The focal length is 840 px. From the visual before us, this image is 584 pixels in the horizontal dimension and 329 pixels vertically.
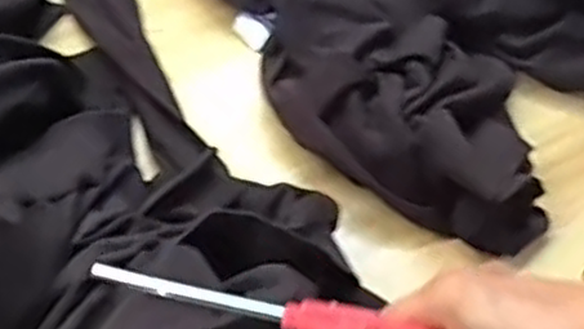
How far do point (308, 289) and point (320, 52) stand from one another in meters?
0.320

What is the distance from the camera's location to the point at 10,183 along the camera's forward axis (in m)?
0.554

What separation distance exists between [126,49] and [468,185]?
1.108ft

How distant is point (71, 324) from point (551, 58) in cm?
52.5

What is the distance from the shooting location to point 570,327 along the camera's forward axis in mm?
397

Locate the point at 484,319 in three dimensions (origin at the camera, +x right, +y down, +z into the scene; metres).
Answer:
(0.093, 0.075, 0.417)

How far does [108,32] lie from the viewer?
79.9cm

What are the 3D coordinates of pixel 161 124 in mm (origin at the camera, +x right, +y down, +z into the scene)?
(-114, -35, 735)

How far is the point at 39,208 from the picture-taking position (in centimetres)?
56.1

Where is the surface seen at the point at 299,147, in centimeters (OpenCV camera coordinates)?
(0.6, -1.5, 74.2)

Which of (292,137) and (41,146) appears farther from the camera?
(292,137)

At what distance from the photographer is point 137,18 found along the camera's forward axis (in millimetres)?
827

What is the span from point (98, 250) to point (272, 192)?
186 mm

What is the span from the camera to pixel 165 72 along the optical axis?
0.802m

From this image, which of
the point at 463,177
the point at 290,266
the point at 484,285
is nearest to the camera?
the point at 484,285

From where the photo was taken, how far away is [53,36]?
0.801 meters

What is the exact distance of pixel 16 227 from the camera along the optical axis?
525 millimetres

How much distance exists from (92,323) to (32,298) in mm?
57

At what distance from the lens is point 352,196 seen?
0.723 m

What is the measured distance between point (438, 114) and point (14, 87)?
33.2cm

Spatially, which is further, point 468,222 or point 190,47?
point 190,47

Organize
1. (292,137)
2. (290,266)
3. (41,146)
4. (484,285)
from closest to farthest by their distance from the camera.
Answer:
1. (484,285)
2. (290,266)
3. (41,146)
4. (292,137)

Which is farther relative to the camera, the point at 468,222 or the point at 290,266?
the point at 468,222
